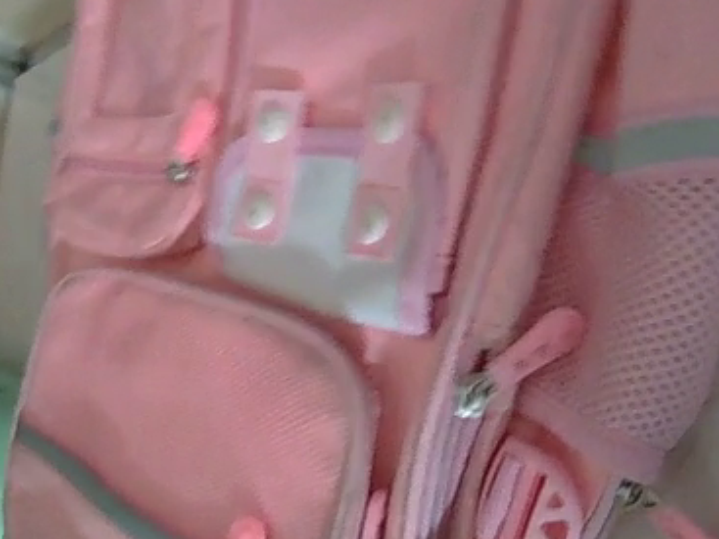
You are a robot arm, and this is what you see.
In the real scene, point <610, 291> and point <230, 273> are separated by 15.3 cm, point to point.
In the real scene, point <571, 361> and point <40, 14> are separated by 59.5 cm, point to point.
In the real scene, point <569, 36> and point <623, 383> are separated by 9.6 cm, point to point.
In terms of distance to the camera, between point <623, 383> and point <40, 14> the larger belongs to point <40, 14>.
